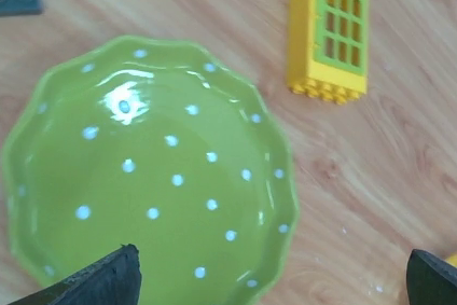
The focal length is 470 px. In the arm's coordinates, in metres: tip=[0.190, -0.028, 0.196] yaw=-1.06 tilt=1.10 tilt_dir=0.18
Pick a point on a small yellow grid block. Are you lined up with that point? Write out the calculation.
Small yellow grid block: pixel (328, 1)
Going straight down, the gripper lands at: (117, 255)
Offset right in the picture ≈ 0.150 m
Offset up in the picture ≈ 0.210 m
Picture right, in the arm's axes = (cos(yaw), sin(yaw)) = (cos(-1.06), sin(-1.06)) = (0.489, -0.872)
Picture up, in the arm's axes = (-sin(yaw), cos(yaw)) = (0.872, 0.489)
Move = offset right × picture right + offset up × picture up = 0.150 × (0.489, -0.872) + 0.210 × (0.872, 0.489) = (0.256, -0.028) m
Target = tip + move = (0.190, -0.028) + (0.256, -0.028) = (0.446, -0.056) m
Length of the move = √(0.256² + (-0.028)²) = 0.258 m
Lined up (within 0.02 m)? 0.258 ≥ 0.02, so no
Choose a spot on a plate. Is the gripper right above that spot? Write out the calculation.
Plate: pixel (147, 152)
Going straight down, the gripper lands at: (117, 255)
Offset right in the picture ≈ 0.009 m
Offset up in the picture ≈ 0.066 m
Picture right, in the arm's axes = (cos(yaw), sin(yaw)) = (cos(-1.06), sin(-1.06)) = (0.489, -0.872)
Picture up, in the arm's axes = (-sin(yaw), cos(yaw)) = (0.872, 0.489)
Move = offset right × picture right + offset up × picture up = 0.009 × (0.489, -0.872) + 0.066 × (0.872, 0.489) = (0.062, 0.024) m
Target = tip + move = (0.190, -0.028) + (0.062, 0.024) = (0.252, -0.004) m
Length of the move = √(0.062² + 0.024²) = 0.066 m
Lined up (within 0.02 m)? 0.066 ≥ 0.02, so no
